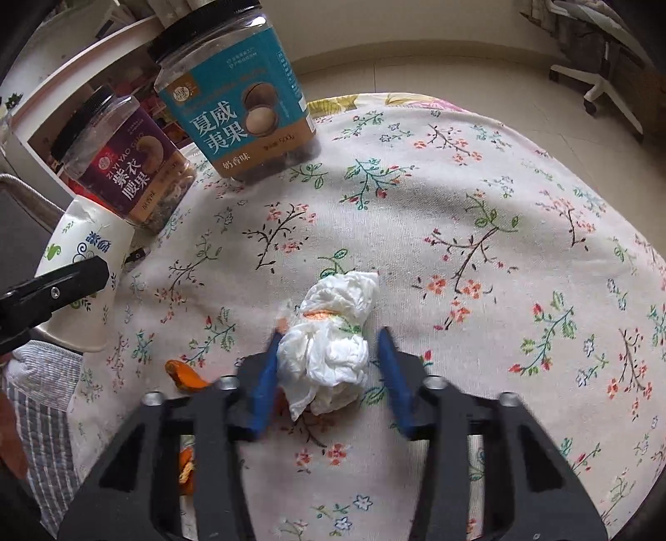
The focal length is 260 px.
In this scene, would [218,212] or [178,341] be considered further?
[218,212]

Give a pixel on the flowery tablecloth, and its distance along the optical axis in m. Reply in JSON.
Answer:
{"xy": [479, 200], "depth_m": 0.135}

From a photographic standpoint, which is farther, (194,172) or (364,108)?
(194,172)

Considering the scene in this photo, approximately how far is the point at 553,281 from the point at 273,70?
0.718ft

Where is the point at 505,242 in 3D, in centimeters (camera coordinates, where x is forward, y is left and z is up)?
(12.3, -10.0, 1.7)

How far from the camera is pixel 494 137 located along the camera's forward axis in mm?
173

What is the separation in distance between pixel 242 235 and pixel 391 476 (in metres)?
0.179

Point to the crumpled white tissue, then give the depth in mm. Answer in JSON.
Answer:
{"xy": [329, 333], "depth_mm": 100}

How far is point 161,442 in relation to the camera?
0.049 meters

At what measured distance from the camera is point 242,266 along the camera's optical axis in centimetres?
16.7

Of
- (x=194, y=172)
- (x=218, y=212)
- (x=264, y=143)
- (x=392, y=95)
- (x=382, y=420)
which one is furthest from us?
(x=194, y=172)

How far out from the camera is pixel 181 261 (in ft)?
0.632

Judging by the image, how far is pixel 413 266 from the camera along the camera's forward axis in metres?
0.135

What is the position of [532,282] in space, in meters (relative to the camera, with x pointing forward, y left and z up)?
(0.110, -0.109, -0.006)

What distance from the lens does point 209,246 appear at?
187 millimetres

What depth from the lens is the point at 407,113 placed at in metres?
0.198

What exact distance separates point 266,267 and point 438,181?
12.4cm

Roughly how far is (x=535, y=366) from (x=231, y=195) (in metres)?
0.250

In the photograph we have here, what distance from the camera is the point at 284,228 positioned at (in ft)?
0.553
